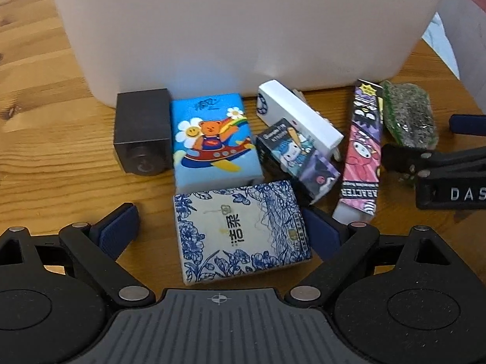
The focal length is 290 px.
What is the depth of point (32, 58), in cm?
24.1
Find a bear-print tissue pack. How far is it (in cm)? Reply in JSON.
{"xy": [213, 141], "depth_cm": 16.6}
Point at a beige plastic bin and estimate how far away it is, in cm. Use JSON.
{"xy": [240, 20], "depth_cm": 14.3}
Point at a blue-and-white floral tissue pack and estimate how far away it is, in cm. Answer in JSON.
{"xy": [240, 230], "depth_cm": 13.5}
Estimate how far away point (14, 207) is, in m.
0.153
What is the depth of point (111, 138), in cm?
19.0
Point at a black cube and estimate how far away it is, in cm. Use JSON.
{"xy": [143, 133], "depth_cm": 15.6}
